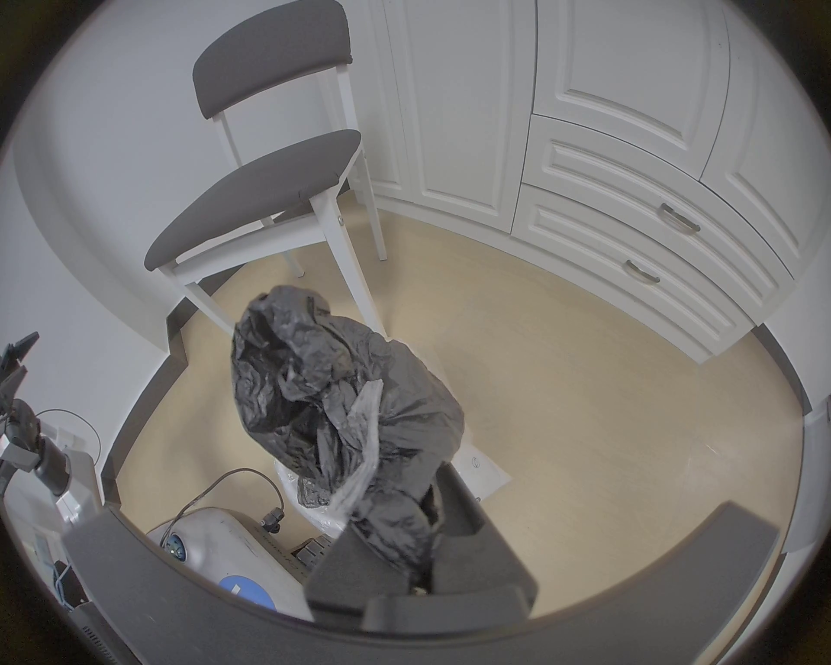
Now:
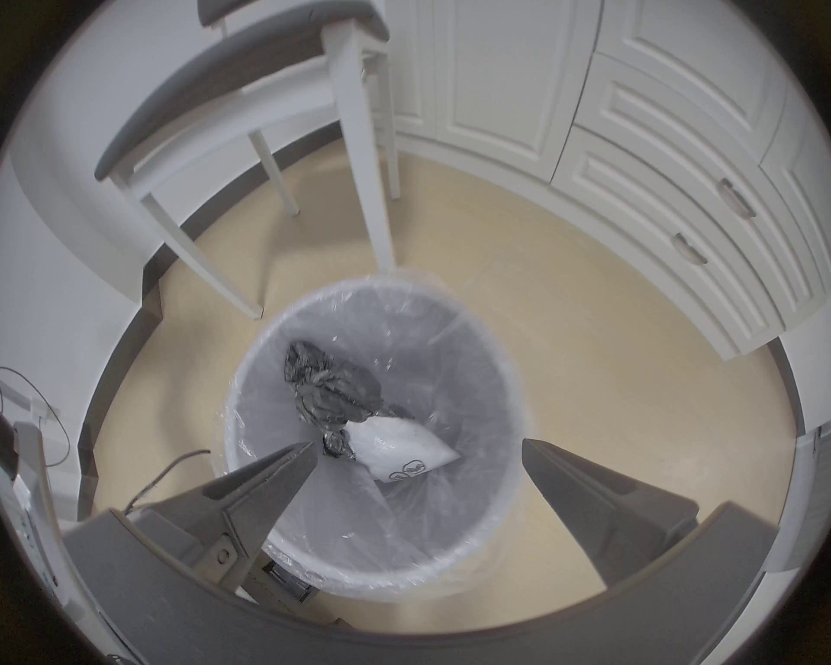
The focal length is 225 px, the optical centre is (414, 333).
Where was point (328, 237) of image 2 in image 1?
[329, 296]
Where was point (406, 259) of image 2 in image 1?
[393, 314]
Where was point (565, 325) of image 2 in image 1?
[524, 357]
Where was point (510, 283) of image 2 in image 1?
[476, 327]
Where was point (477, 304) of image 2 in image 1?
[448, 347]
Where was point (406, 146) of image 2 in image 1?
[389, 207]
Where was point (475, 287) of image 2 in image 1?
[448, 333]
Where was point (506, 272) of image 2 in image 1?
[473, 317]
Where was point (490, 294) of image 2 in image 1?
[459, 337]
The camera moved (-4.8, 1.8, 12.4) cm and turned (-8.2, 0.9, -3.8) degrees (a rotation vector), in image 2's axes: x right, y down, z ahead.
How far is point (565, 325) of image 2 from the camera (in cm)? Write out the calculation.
Same point in image 1: (524, 357)
Lens distortion: too large to triangulate
Depth by eye ≈ 41.4 cm
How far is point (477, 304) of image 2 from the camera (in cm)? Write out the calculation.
Same point in image 1: (448, 347)
Lens distortion: small
Corrected for the turn = (448, 347) rotated by (8.2, -0.9, 3.8) degrees = (444, 317)
Shift in x = 444 − 477 = -33 px
Pixels from centre = 444 − 414 = 30 px
Depth = (focal length × move right − pixels from centre × move ahead) ÷ shift = (225 × (-4.8) − 30 × 12.4) ÷ (-33) = (-1080 − 372) ÷ (-33) = -1452 ÷ (-33) = 44.0 cm
